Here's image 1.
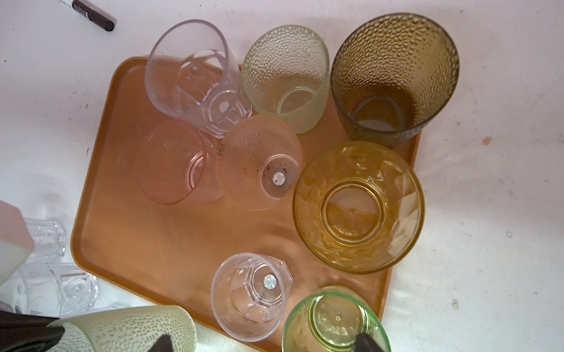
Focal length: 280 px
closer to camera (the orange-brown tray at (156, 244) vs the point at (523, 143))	The point at (523, 143).
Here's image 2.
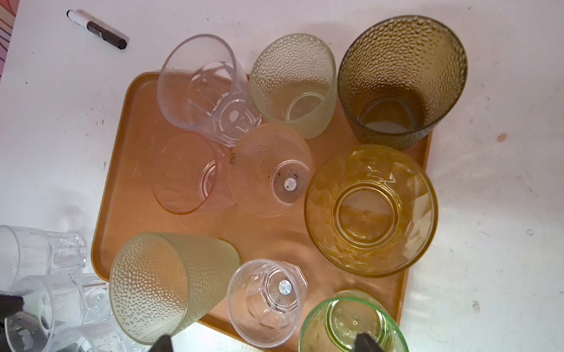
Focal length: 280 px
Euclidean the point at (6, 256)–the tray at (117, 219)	14 centimetres.
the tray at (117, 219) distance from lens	36 centimetres.
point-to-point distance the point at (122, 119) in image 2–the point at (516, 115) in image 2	44 centimetres.
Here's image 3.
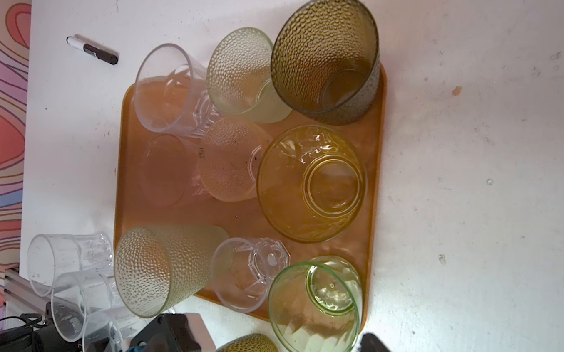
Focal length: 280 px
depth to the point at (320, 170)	29 centimetres.
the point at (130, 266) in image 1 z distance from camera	33 centimetres.
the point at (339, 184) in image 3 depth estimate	29 centimetres.
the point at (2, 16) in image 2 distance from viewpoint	54 centimetres.
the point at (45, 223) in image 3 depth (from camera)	53 centimetres.
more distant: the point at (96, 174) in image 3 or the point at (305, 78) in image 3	The point at (96, 174) in image 3.
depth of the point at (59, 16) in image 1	43 centimetres.
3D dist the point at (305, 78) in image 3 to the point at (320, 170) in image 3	9 centimetres.
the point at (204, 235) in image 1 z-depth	31 centimetres.
